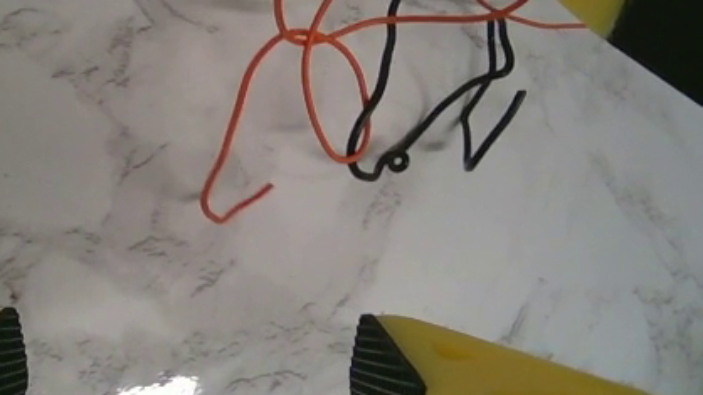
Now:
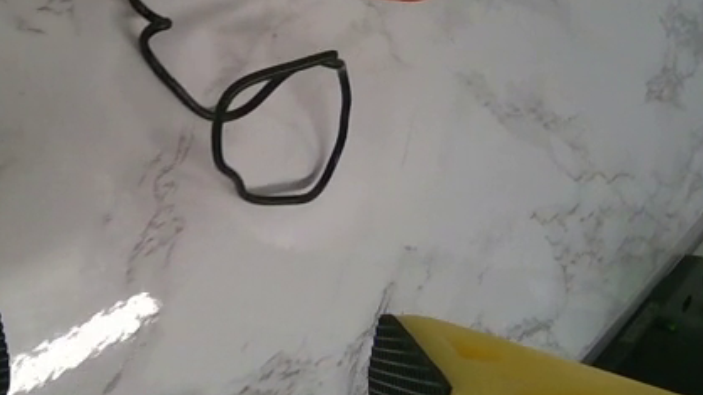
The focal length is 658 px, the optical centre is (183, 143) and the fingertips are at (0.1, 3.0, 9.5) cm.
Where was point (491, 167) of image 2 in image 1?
[607, 237]
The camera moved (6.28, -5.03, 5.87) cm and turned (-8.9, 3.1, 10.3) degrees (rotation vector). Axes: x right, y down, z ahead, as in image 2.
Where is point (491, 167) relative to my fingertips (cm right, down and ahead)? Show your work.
Match in image 1: (607, 237)
Lens distortion: small
Without the rotation = (607, 237) rotated by (8.9, -3.1, -10.3) degrees = (558, 62)
Disparity in y = 62 - 167 = -105 px
Pixels from centre = 62 - 143 = -81 px
Depth = (focal length * move down - pixels from centre * move ahead) / disparity = (658 * (-5.03) - (-81) * 5.87) / (-105) = (-3309.74 - (-475.47)) / (-105) = -2834.27 / (-105) = 27.0 cm
Right of the camera = (x - centre x) * depth / focal length = (491 - 183) * 27.0 / 658 = 12.6 cm
Down from the camera = (y - centre y) * depth / focal length = (167 - 143) * 27.0 / 658 = 1.0 cm
From the fingertips = (right, down, depth) - fingertips = (12.6, 1.0, 27.0) - (0.1, 3.0, 9.5) = (12.5, -2.0, 17.5) cm
Would the fingertips close on that exact spot? no
